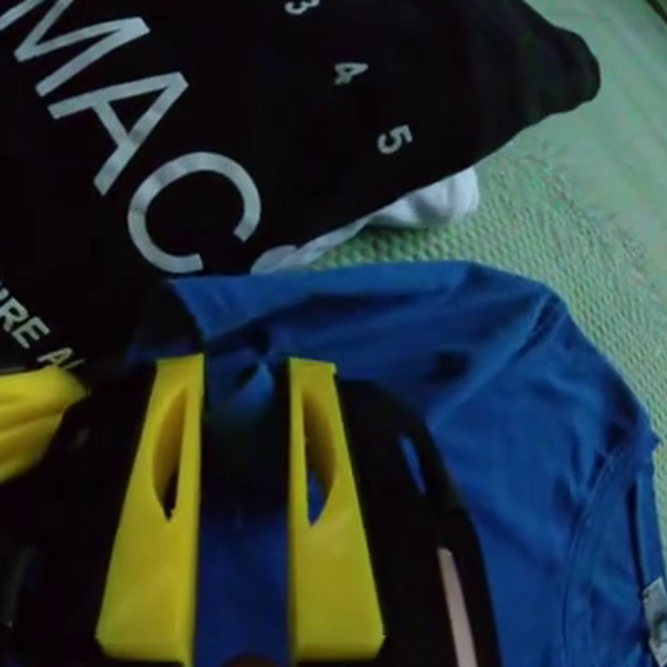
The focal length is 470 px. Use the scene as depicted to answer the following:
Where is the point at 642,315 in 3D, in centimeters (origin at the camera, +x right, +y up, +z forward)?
(20.5, 1.5, 27.6)

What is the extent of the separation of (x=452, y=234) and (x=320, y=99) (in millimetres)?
119

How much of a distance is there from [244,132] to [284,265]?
0.166 ft

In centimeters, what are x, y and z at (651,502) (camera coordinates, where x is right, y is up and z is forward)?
(18.6, -9.0, 22.6)

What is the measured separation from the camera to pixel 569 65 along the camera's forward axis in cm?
15.6

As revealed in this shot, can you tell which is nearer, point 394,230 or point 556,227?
point 394,230

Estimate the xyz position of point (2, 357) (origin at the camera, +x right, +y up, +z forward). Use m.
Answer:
(-0.108, -0.006, 0.128)

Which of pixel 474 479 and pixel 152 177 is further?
pixel 474 479

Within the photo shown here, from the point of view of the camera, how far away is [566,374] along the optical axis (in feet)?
0.733

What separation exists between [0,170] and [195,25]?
0.245 ft

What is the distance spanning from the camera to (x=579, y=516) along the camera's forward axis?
0.682 ft

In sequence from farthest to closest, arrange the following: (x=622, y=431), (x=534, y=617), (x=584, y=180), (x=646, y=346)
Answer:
1. (x=584, y=180)
2. (x=646, y=346)
3. (x=622, y=431)
4. (x=534, y=617)

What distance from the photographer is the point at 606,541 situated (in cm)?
21.2

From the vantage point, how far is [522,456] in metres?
0.203

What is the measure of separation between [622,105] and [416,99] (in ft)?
1.281

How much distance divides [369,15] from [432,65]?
2.6cm

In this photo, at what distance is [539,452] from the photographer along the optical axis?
207mm

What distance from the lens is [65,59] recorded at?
0.115 metres

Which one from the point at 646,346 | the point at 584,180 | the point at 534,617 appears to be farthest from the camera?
the point at 584,180

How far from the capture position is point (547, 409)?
213 millimetres

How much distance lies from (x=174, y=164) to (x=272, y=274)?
1.97 inches

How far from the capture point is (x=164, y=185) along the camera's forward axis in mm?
128
